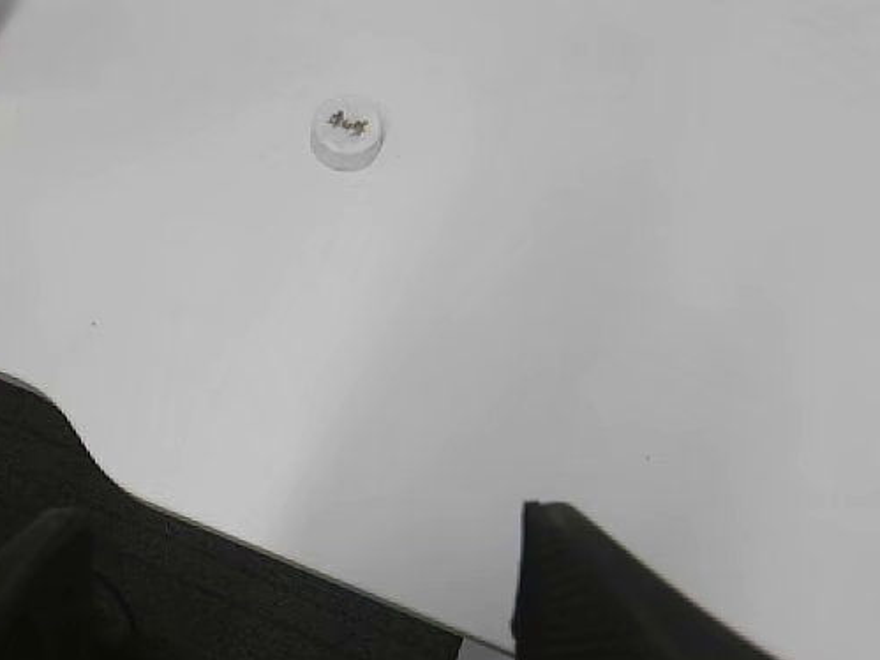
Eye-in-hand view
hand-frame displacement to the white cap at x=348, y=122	right by 2.0 cm, up by 2.7 cm and forward by 26.5 cm
